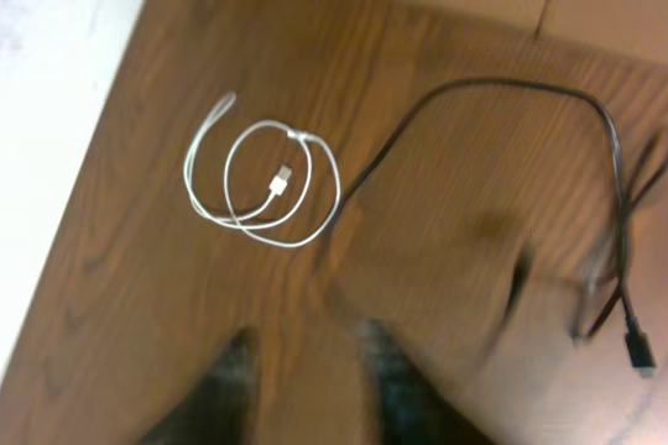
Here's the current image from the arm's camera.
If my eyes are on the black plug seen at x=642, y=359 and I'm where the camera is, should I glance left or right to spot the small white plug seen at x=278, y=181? left
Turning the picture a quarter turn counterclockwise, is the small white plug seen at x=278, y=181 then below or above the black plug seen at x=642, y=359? below
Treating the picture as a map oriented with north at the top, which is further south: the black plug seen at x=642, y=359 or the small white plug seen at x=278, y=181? the black plug
